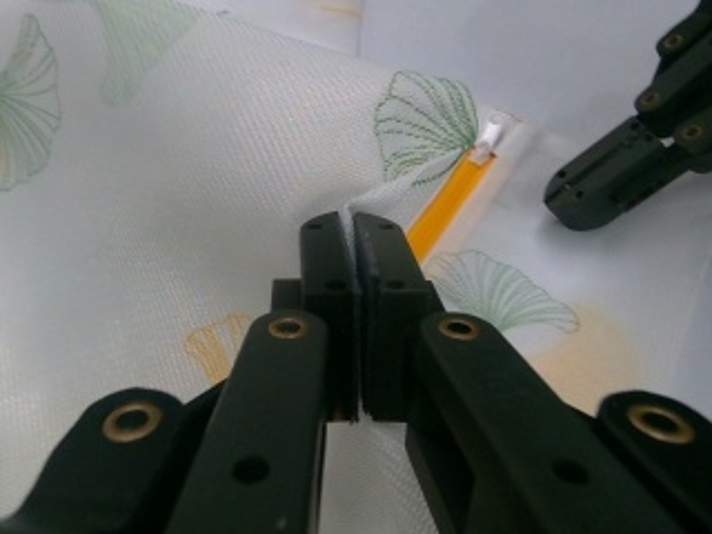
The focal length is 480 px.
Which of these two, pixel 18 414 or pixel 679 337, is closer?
pixel 18 414

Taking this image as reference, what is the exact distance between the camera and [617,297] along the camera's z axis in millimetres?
181

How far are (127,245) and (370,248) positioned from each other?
109mm

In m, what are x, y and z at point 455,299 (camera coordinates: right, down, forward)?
(0.034, 0.011, 0.173)

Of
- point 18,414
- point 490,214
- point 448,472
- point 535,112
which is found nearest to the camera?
point 448,472

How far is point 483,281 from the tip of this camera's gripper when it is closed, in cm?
8.0

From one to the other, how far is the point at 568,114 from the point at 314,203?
6.00 inches

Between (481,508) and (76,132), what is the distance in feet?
0.624

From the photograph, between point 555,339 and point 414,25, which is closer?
point 555,339

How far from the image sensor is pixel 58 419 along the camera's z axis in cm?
14.1

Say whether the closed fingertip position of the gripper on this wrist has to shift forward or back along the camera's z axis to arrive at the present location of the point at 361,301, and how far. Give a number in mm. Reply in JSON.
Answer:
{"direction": "back", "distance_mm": 21}

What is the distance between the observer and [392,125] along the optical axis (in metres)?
0.167

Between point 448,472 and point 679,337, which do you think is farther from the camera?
point 679,337

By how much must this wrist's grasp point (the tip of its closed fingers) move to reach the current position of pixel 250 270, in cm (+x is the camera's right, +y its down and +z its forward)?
(-3.6, -0.5, 4.9)

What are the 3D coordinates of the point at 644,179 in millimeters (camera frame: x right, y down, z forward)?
(97, -30, 173)

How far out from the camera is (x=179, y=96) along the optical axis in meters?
0.169

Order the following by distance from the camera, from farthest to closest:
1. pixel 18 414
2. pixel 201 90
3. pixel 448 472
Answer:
pixel 201 90, pixel 18 414, pixel 448 472

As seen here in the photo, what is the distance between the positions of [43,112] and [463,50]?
0.691 ft

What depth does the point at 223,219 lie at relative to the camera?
16.3 centimetres

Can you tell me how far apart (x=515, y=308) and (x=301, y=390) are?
0.416 feet

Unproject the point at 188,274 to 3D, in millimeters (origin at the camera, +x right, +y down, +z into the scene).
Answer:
(-59, 3, 164)

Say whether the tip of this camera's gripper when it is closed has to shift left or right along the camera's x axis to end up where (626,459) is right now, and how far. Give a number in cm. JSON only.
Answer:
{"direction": "right", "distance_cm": 3.2}

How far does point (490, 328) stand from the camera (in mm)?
80

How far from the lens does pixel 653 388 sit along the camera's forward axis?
16.3cm

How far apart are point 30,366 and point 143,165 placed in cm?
8.0

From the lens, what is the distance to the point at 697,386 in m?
0.165

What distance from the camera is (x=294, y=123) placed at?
0.161 m
